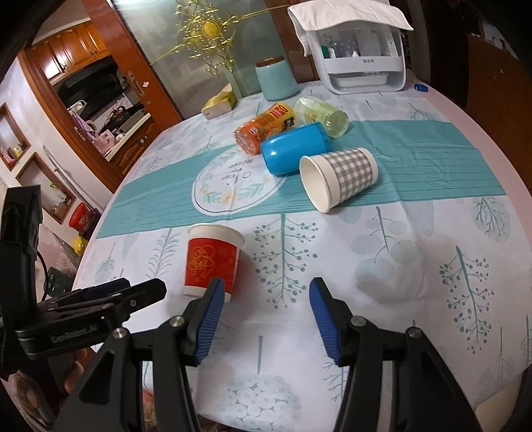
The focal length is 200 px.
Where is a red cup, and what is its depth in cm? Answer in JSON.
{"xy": [213, 252], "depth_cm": 20.3}
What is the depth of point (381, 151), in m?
0.283
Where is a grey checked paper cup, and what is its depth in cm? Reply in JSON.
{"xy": [331, 177], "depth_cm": 20.6}
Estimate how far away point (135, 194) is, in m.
0.489
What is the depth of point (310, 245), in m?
0.236
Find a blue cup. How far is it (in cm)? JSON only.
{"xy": [283, 150], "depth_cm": 28.0}
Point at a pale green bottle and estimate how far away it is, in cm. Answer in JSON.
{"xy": [311, 110], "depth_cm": 32.4}
